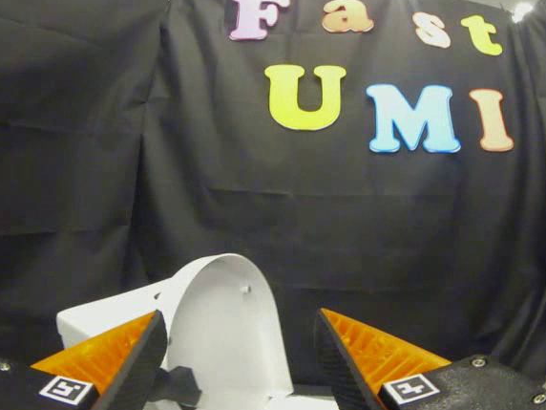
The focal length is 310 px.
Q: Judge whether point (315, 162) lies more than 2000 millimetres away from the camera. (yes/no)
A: No
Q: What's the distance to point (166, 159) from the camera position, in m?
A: Approximately 1.130 metres.
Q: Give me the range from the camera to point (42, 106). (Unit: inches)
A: Maybe 30.1 inches.
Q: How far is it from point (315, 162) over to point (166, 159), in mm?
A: Best guess: 558 millimetres.
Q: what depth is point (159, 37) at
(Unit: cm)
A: It's about 121.2 centimetres away.
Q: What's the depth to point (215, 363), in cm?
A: 37.1 centimetres from the camera.
